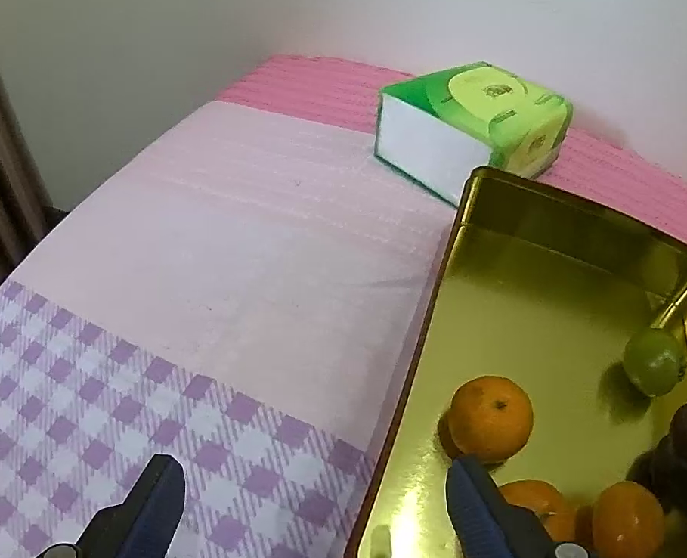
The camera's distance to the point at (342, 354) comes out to 22.7 cm.
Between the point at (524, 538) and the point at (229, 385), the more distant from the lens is the point at (229, 385).
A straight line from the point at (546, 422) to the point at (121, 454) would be 20.3 cm long.
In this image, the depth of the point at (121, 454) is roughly 18.4 cm.
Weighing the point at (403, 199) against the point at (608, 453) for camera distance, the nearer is the point at (608, 453).
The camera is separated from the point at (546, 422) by 20.6 cm.
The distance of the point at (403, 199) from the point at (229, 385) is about 17.5 cm.
